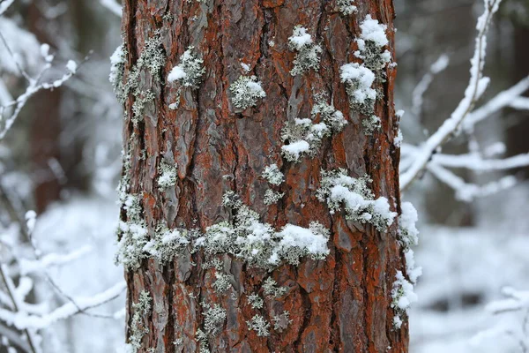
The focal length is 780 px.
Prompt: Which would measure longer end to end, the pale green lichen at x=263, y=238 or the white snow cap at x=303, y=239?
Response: The pale green lichen

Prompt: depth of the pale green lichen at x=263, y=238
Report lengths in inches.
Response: 34.5 inches

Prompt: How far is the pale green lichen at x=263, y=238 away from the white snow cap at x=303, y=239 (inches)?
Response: 1.8 inches

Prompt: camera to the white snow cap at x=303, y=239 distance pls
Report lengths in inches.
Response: 34.5 inches

